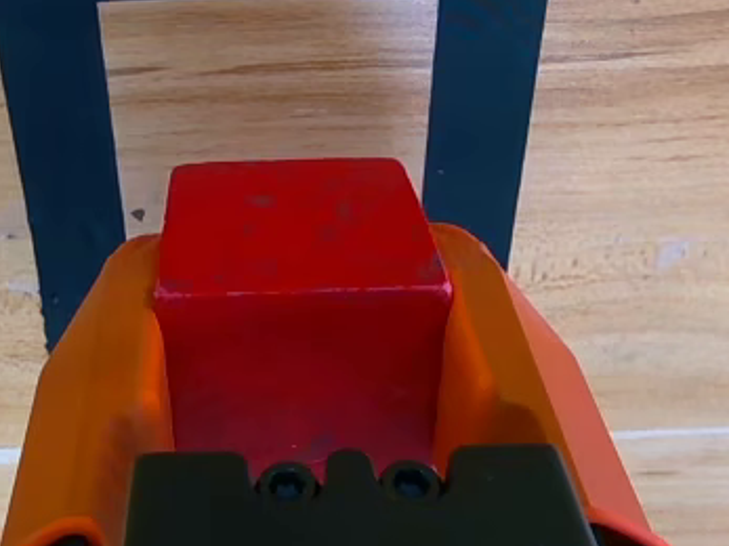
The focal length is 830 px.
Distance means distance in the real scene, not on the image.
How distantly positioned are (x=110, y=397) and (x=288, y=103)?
7.8cm

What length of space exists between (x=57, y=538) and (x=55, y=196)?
3.72 inches

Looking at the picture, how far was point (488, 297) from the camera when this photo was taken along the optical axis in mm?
118

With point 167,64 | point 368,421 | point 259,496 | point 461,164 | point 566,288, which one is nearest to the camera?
point 259,496

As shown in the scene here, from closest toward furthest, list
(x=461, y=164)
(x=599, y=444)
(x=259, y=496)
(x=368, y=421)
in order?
1. (x=259, y=496)
2. (x=599, y=444)
3. (x=368, y=421)
4. (x=461, y=164)

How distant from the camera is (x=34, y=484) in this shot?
0.089m

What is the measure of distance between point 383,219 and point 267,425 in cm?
3.5

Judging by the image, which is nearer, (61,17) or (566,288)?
(61,17)

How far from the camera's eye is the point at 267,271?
0.115m

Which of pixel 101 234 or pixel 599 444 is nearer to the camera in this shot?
pixel 599 444

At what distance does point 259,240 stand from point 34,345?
8.8 centimetres

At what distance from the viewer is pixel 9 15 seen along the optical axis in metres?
0.141

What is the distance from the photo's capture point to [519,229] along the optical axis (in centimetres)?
18.1

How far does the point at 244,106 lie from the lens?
0.157 meters

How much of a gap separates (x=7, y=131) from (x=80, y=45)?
0.078ft

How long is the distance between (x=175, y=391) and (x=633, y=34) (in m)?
0.107

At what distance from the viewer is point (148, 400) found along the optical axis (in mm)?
100

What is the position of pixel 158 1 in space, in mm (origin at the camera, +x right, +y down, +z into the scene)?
(-37, -49, 143)

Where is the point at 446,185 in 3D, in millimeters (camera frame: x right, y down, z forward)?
(16, -18, 172)

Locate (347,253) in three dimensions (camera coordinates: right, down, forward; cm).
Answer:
(-0.3, -0.3, 11.9)

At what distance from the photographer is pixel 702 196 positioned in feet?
0.597

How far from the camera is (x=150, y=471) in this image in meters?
0.079

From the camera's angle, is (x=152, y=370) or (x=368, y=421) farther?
(x=368, y=421)
